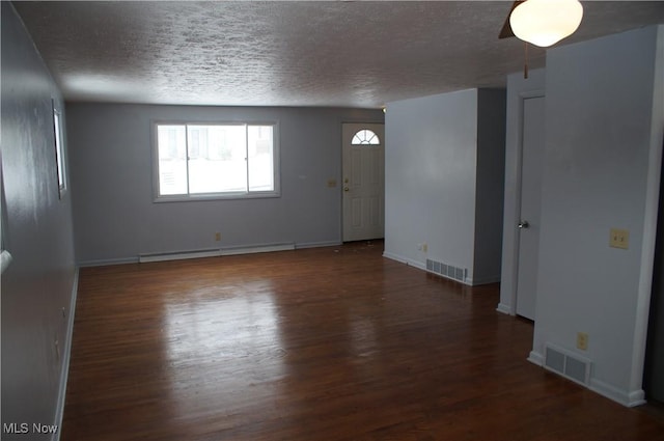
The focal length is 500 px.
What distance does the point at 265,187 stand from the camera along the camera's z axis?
7980 mm

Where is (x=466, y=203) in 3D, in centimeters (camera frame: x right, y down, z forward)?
(156, -19, 576)

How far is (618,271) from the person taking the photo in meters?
3.10

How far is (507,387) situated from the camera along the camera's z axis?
331 cm

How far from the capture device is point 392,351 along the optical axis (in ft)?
12.8

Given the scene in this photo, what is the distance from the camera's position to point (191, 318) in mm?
4707

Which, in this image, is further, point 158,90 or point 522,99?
point 158,90

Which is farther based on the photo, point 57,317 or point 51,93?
point 51,93

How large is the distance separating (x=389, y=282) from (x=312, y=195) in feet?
9.03

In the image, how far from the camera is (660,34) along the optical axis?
9.30ft

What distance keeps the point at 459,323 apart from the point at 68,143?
5547 millimetres

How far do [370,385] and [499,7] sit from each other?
2.40m

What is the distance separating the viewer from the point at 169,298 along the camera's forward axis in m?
5.38

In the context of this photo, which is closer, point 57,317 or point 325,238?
point 57,317

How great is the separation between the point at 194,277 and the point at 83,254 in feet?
5.98

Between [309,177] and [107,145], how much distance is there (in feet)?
10.1

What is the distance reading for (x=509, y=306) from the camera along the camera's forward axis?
4785mm

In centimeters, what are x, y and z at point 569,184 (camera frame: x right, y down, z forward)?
(163, -25, 341)

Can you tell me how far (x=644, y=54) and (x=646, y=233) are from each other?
3.47ft

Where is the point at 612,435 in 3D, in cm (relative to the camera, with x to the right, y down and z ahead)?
(156, 120, 276)

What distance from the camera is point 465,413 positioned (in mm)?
2979

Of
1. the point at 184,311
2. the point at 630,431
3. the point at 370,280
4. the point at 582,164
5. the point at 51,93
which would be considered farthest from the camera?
the point at 370,280

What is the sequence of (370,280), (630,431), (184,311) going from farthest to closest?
(370,280)
(184,311)
(630,431)
